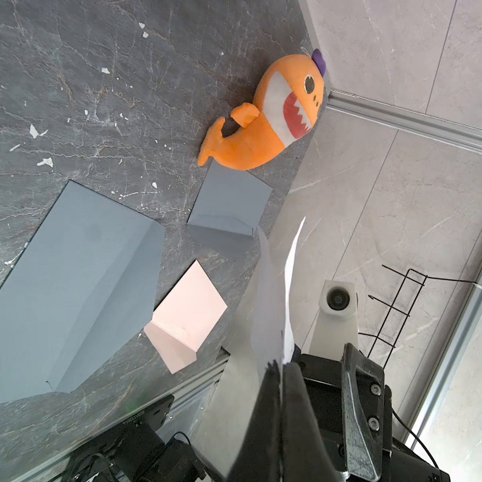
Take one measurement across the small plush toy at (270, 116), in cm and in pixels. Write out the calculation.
Physical size ≈ 21.8 cm
Edge pixels: (223, 165), (324, 63)
Size in the image = √((324 − 223)² + (165 − 63)²) = 144 px
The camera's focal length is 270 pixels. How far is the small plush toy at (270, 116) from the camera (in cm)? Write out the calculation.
Depth = focal length × physical size / size in the image = 270 × 21.8 / 144 = 40.9 cm
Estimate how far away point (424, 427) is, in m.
0.572
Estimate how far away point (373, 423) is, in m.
0.178
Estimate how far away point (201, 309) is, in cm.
53.5
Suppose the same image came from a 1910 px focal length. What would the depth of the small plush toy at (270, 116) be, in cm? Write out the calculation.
Depth = focal length × physical size / size in the image = 1910 × 21.8 / 144 = 289.2 cm
